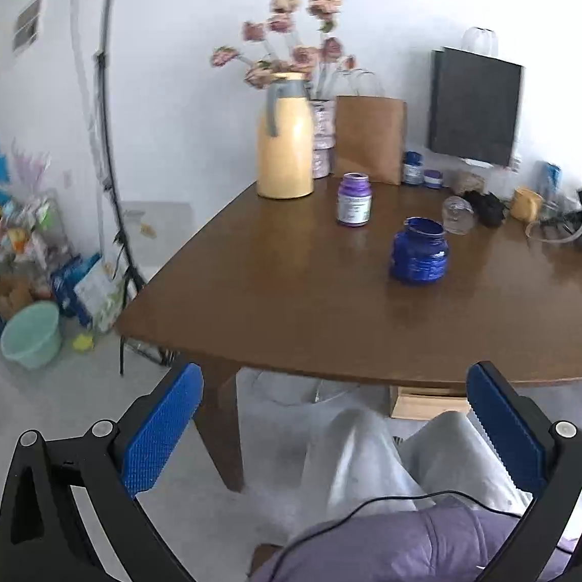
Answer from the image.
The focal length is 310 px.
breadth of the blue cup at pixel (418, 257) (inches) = 3.3
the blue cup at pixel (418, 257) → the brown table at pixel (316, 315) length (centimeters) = 16.6
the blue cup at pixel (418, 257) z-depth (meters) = 0.434
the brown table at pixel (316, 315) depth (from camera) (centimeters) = 39.1
